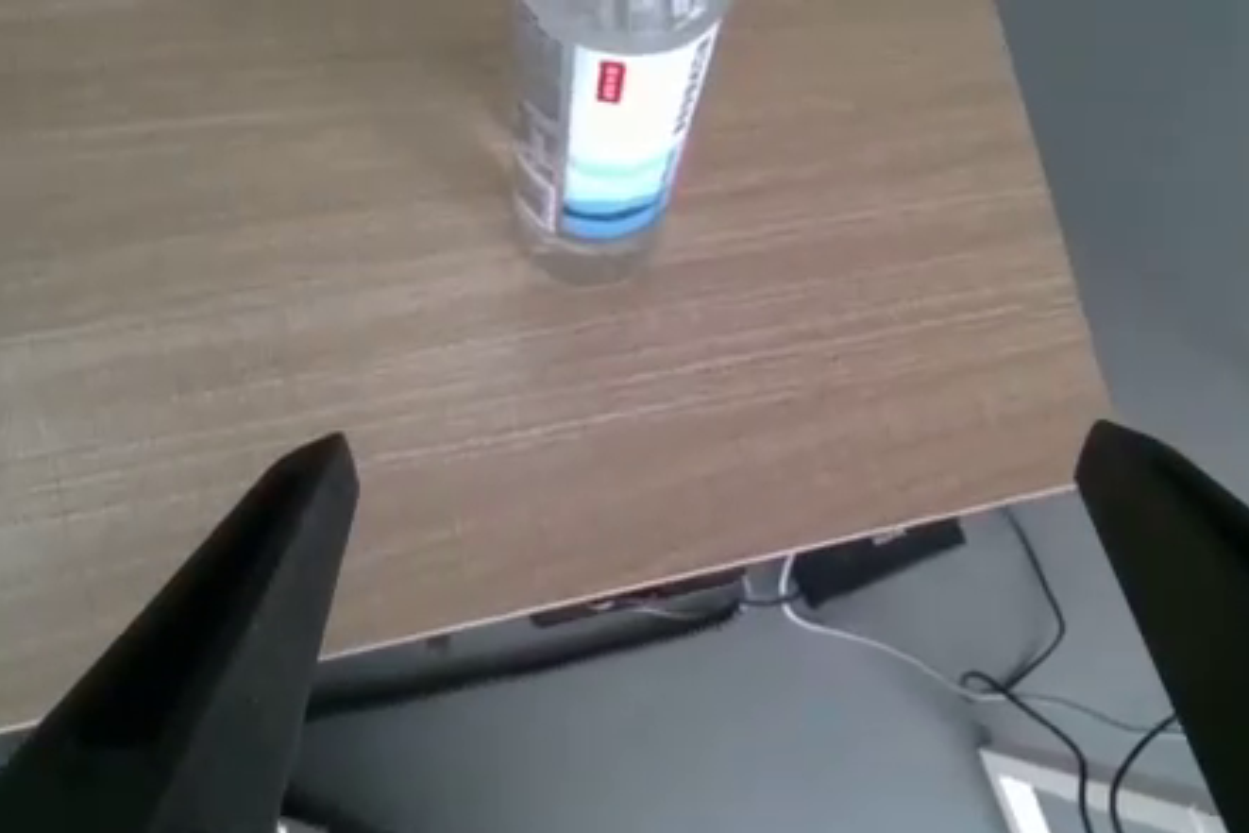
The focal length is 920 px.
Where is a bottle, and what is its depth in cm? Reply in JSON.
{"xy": [616, 55], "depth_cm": 20.2}
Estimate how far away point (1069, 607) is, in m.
1.121
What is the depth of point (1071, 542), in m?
1.138
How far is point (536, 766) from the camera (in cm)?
101.5
